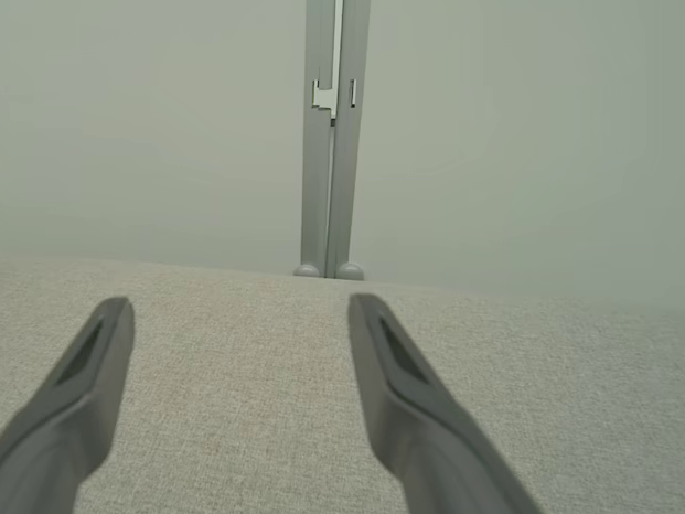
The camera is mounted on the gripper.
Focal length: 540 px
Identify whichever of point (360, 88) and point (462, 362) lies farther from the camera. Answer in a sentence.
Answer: Point (360, 88) lies farther out.
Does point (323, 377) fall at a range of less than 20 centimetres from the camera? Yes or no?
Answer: no
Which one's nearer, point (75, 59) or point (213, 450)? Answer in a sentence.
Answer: That's point (213, 450).
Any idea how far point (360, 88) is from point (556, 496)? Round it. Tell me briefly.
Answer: Around 56 centimetres.
